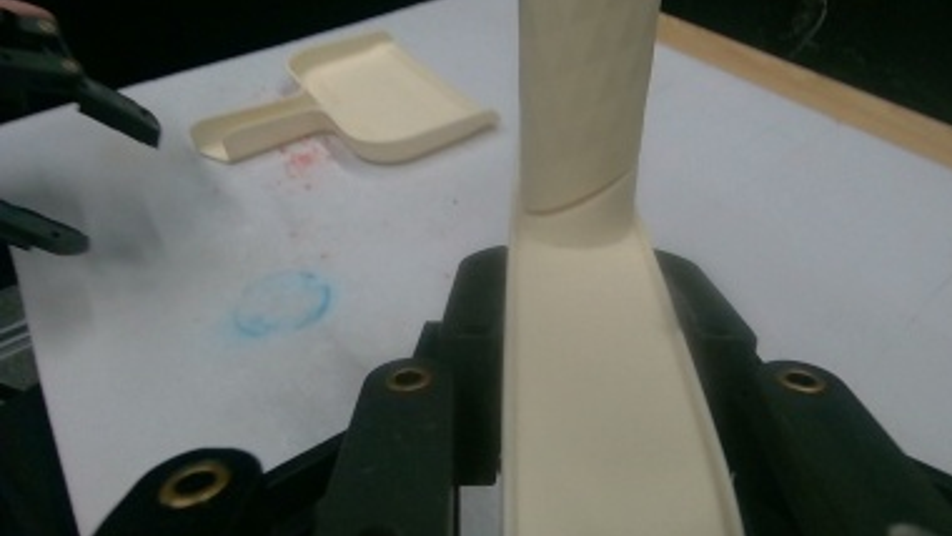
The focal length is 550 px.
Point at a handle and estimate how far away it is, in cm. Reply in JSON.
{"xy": [236, 134], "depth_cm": 35.7}
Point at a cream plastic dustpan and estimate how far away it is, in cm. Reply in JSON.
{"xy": [374, 96], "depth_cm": 42.7}
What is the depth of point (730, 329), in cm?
8.0
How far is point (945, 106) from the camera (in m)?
1.531
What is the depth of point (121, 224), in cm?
32.4
